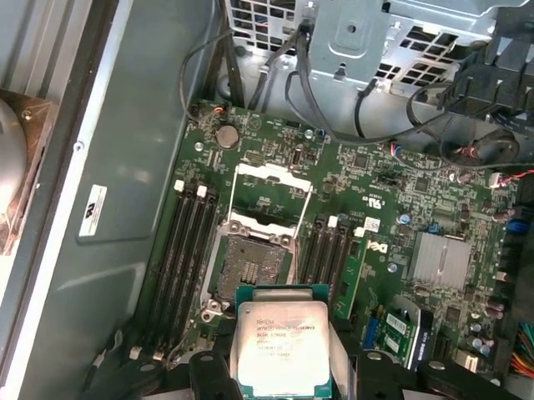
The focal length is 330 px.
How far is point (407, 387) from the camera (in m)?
0.099
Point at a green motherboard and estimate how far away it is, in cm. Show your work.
Position in the image: (380, 218)
Opposite edges: (160, 221), (495, 295)
Span in the image = sqrt((495 - 160)^2 + (295 - 221)^2) = 343 px
True span ≈ 30.5 cm
Distance from the camera = focal length * true span / span in the image = 330 * 30.5 / 343 = 29.3 cm
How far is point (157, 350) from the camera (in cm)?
28.2
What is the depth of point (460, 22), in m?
0.225
